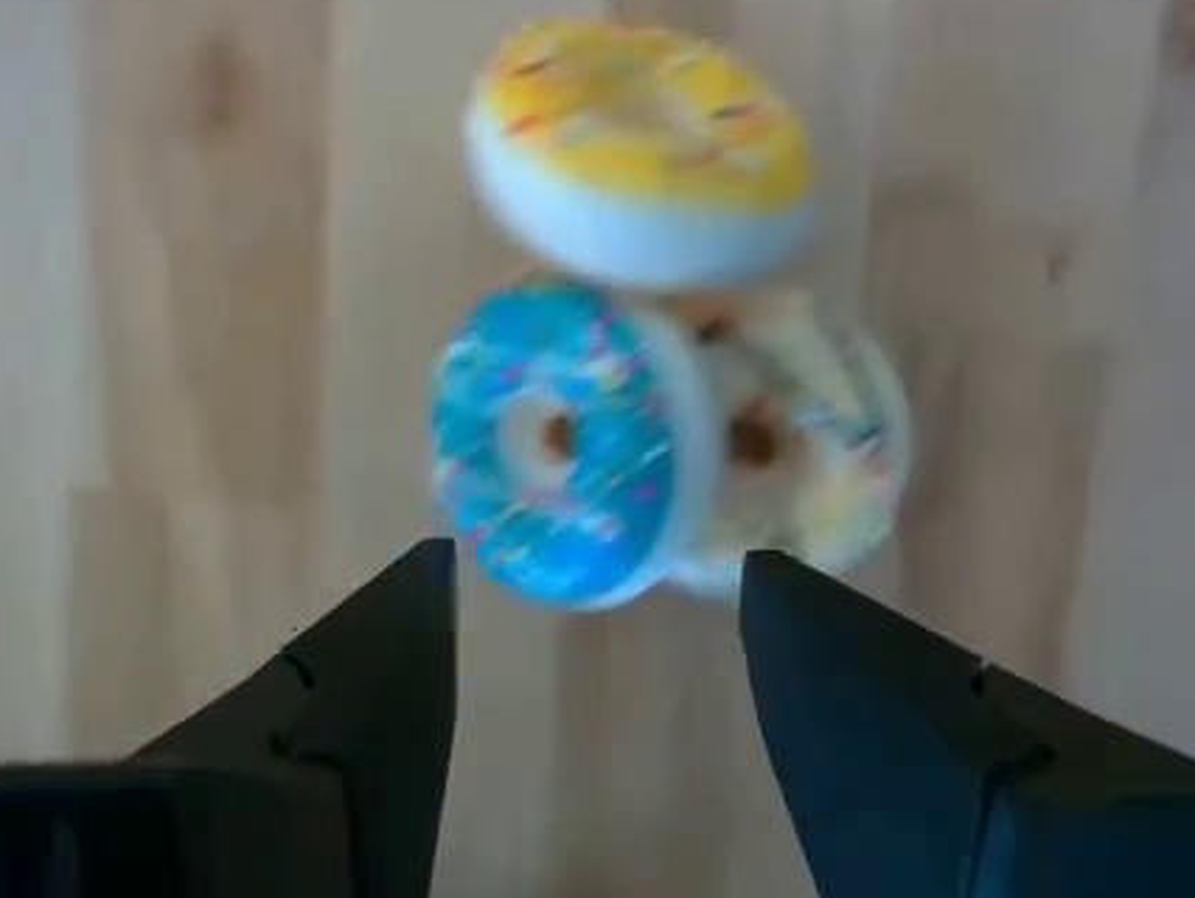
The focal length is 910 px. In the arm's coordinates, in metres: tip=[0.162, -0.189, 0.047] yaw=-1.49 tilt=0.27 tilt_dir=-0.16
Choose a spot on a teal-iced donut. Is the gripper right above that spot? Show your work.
Teal-iced donut: at (551, 447)
Spot straight below the gripper: (591, 548)
Gap right in the image ≈ -0.005 m
Gap up in the image ≈ 0.014 m
Image right, in the arm's axes = (cos(yaw), sin(yaw)) = (cos(-1.49), sin(-1.49)) = (0.081, -0.997)
Image up, in the arm's axes = (-sin(yaw), cos(yaw)) = (0.997, 0.081)
Move = gap right × image right + gap up × image up = -0.005 × (0.081, -0.997) + 0.014 × (0.997, 0.081) = (0.014, 0.006) m
Goal = tip + move = (0.162, -0.189) + (0.014, 0.006) = (0.176, -0.183) m
Length of the move = √(0.014² + 0.006²) = 0.015 m
Lined up (within 0.02 m)? 0.015 < 0.02, so yes
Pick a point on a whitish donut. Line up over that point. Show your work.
Whitish donut: at (814, 439)
Spot straight below the gripper: (591, 548)
Gap right in the image ≈ 0.037 m
Gap up in the image ≈ 0.014 m
Image right, in the arm's axes = (cos(yaw), sin(yaw)) = (cos(-1.49), sin(-1.49)) = (0.081, -0.997)
Image up, in the arm's axes = (-sin(yaw), cos(yaw)) = (0.997, 0.081)
Move = gap right × image right + gap up × image up = 0.037 × (0.081, -0.997) + 0.014 × (0.997, 0.081) = (0.017, -0.036) m
Goal = tip + move = (0.162, -0.189) + (0.017, -0.036) = (0.179, -0.225) m
Length of the move = √(0.017² + (-0.036)²) = 0.040 m
Already lined up (within 0.02 m)? 0.040 ≥ 0.02, so no
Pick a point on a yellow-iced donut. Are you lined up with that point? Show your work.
Yellow-iced donut: at (640, 150)
Spot straight below the gripper: (591, 548)
Gap right in the image ≈ 0.008 m
Gap up in the image ≈ 0.057 m
Image right, in the arm's axes = (cos(yaw), sin(yaw)) = (cos(-1.49), sin(-1.49)) = (0.081, -0.997)
Image up, in the arm's axes = (-sin(yaw), cos(yaw)) = (0.997, 0.081)
Move = gap right × image right + gap up × image up = 0.008 × (0.081, -0.997) + 0.057 × (0.997, 0.081) = (0.057, -0.003) m
Goal = tip + move = (0.162, -0.189) + (0.057, -0.003) = (0.219, -0.192) m
Length of the move = √(0.057² + (-0.003)²) = 0.057 m
Lined up (within 0.02 m)? 0.057 ≥ 0.02, so no
